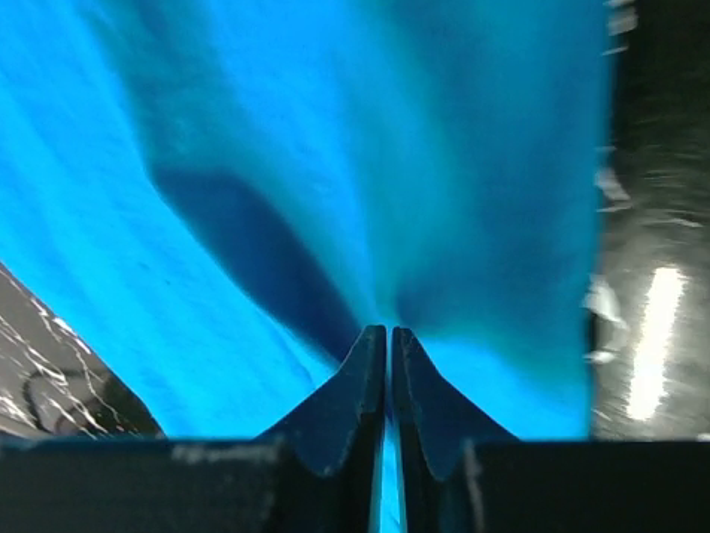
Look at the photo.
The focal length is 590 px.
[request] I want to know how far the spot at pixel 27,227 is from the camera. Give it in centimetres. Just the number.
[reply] 21.2
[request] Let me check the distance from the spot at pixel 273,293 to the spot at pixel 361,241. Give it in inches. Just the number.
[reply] 1.7
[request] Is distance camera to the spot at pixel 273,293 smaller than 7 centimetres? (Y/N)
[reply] N
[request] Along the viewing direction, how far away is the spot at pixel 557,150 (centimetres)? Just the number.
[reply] 10.1
